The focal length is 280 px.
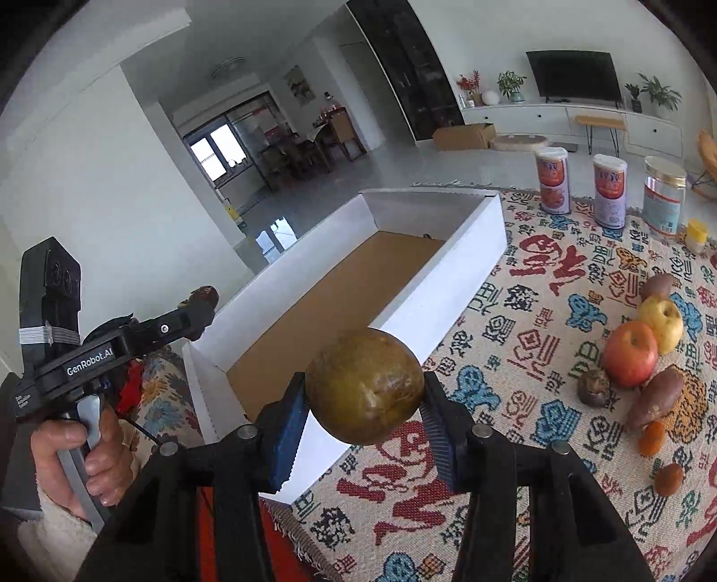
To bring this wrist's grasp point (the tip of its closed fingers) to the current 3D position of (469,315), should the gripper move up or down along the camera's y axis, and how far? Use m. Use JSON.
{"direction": "up", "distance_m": 0.026}

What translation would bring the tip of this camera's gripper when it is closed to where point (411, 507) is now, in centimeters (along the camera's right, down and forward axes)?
(4.5, 15.3, 8.0)

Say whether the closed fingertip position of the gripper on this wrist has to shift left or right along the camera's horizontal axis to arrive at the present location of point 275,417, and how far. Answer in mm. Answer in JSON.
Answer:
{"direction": "left", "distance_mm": 29}

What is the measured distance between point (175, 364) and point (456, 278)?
1.09 m

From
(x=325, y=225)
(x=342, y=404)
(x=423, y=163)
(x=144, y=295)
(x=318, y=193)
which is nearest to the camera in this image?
(x=342, y=404)

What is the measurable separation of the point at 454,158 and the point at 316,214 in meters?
1.49

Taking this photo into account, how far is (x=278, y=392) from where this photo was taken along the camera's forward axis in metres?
0.38

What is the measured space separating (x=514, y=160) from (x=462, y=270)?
2246 mm

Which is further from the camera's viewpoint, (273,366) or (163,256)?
(163,256)

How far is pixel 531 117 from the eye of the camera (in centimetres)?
177.4

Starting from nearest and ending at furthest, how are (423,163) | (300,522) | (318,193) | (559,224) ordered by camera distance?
(300,522)
(559,224)
(423,163)
(318,193)

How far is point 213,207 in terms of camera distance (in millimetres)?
2764

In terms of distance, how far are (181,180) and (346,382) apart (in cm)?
206.8

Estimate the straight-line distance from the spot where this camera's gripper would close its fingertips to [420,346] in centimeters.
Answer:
19.3

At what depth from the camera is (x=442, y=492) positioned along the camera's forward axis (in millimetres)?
209

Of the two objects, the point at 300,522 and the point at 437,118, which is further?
the point at 437,118

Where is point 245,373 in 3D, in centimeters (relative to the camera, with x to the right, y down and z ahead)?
(-20.5, 11.4, 44.5)

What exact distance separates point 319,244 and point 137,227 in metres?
1.68

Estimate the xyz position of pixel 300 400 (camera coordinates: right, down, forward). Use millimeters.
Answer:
(-23, 35, 98)

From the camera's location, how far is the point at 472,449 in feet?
0.22

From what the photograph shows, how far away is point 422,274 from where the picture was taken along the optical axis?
0.931ft

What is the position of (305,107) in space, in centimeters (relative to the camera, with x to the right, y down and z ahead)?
(-102.9, -361.3, 393.5)

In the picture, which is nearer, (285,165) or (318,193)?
(318,193)

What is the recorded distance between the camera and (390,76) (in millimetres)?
2479

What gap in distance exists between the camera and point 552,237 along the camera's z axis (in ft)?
1.21

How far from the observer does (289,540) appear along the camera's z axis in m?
0.21

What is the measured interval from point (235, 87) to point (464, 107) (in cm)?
426.7
